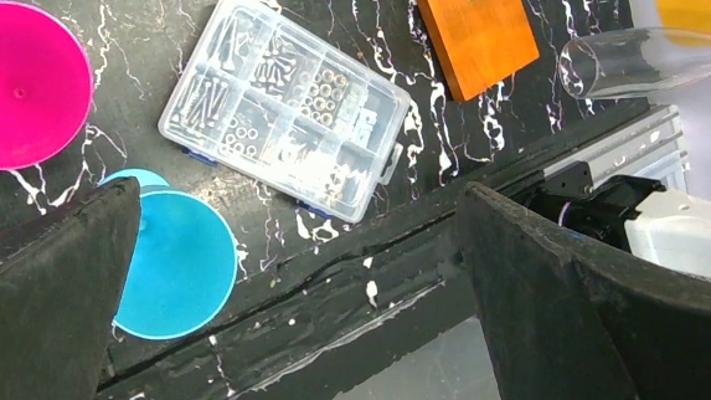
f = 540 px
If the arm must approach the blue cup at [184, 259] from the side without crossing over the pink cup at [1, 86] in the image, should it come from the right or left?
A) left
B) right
B)
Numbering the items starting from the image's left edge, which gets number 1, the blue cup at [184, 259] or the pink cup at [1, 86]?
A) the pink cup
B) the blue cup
A)
